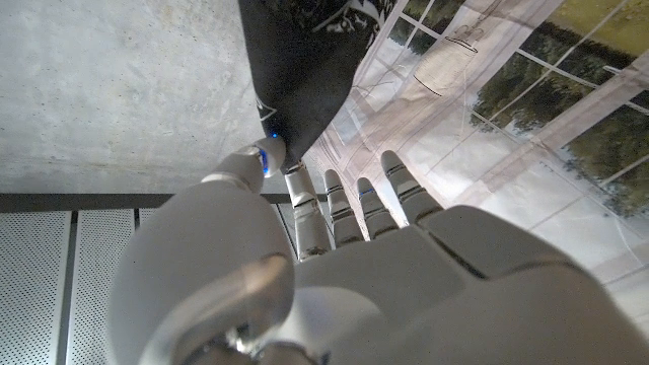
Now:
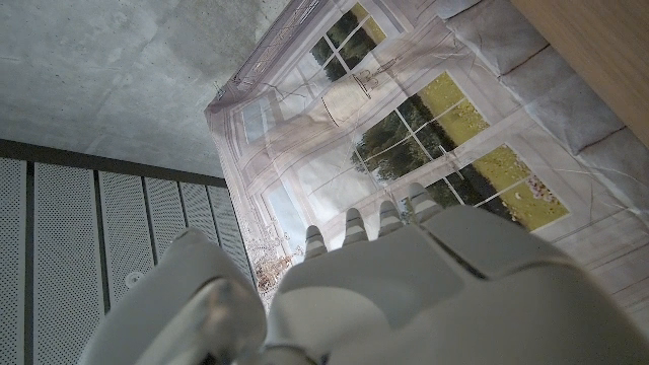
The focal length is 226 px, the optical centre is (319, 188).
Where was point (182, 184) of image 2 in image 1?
[280, 205]
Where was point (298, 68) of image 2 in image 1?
[378, 58]
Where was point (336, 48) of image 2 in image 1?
[417, 20]
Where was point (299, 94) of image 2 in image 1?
[386, 82]
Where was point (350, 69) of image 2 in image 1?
[440, 34]
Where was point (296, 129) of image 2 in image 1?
[392, 115]
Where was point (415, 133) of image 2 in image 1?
[556, 66]
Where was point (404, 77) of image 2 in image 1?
[521, 10]
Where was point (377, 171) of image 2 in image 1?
[513, 125]
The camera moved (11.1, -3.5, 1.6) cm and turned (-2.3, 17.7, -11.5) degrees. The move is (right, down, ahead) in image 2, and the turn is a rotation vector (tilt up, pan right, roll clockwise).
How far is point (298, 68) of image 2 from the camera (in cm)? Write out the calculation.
Match in image 1: (378, 58)
Lens distortion: small, but non-square pixels can throw off triangulation
Depth by eye ≈ 75.9 cm
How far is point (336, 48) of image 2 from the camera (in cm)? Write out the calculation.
Match in image 1: (417, 20)
Lens distortion: small, but non-square pixels can throw off triangulation
Depth by eye ≈ 68.8 cm
